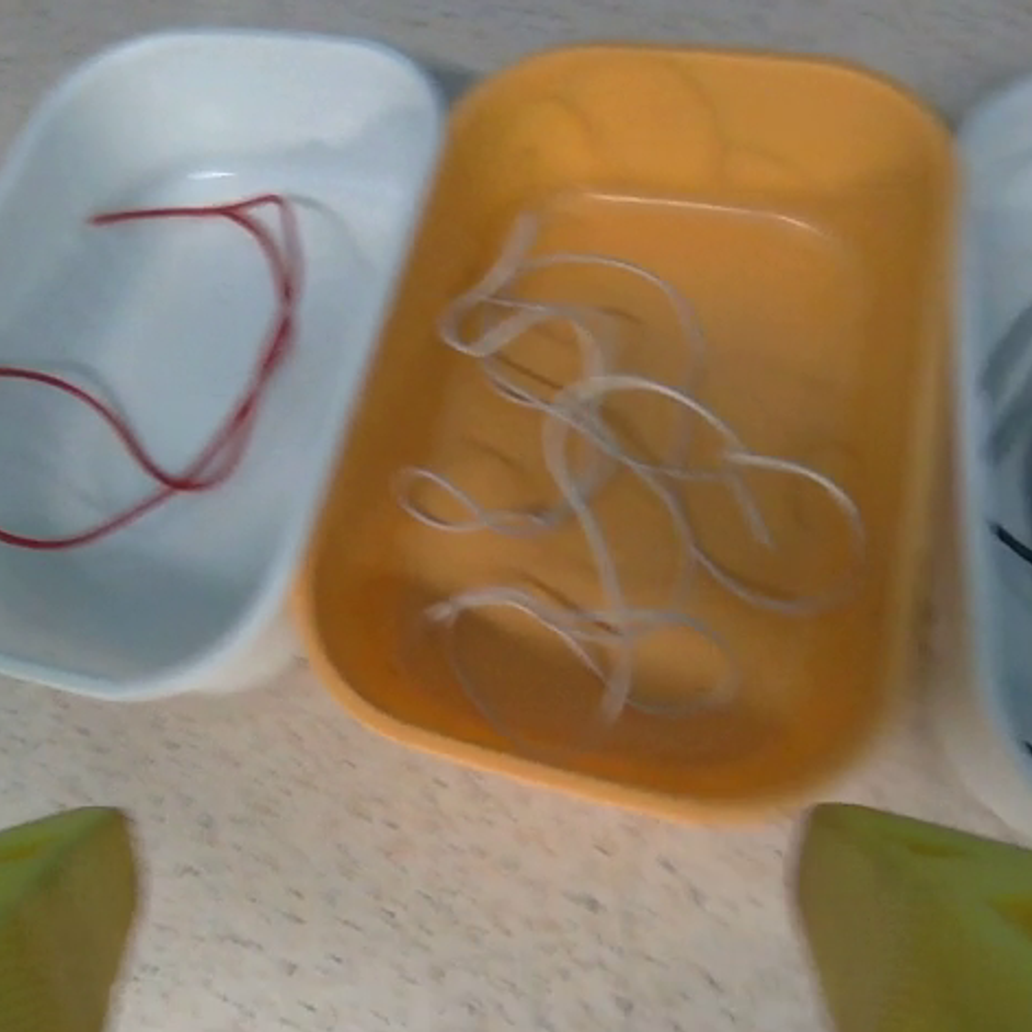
- width of the orange plastic tray in scene (mm): 161
